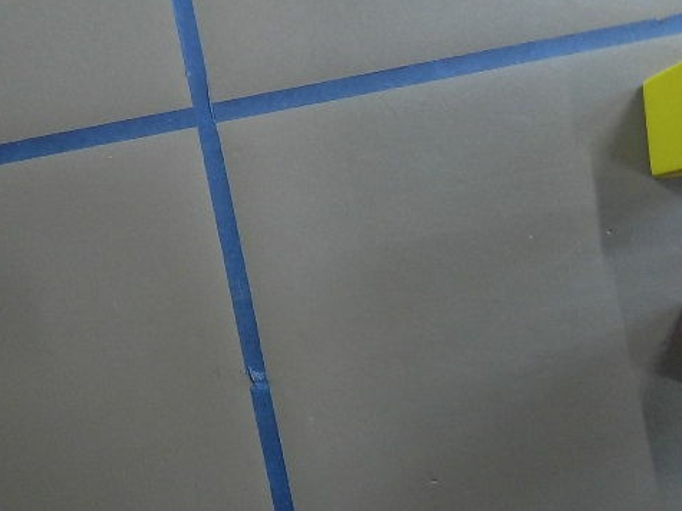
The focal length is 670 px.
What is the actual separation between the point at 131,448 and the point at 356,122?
19.8 cm

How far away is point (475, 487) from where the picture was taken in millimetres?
340

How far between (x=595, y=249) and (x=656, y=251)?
0.105 feet

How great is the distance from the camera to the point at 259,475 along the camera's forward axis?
13.05 inches

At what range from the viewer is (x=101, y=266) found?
0.327 meters

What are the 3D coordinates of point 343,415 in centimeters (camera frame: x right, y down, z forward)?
(0.1, 8.1, 33.5)

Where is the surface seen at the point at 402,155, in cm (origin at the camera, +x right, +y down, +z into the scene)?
(3.1, -5.0, 33.9)

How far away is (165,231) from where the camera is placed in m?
0.330

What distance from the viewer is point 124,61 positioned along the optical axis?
0.329 m

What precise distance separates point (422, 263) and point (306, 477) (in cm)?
12.3

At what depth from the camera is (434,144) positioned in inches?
13.41

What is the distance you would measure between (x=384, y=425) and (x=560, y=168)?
15.8 cm

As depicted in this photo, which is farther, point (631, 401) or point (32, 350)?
point (631, 401)

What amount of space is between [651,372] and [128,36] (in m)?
0.313

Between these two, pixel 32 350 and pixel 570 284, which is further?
pixel 570 284

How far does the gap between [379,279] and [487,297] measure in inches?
2.18

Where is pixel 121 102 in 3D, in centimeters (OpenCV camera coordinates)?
(-10.9, -7.6, 32.9)

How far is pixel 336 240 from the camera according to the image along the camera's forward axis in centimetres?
33.6

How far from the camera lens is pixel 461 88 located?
0.342 meters

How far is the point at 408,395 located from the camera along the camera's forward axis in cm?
33.8
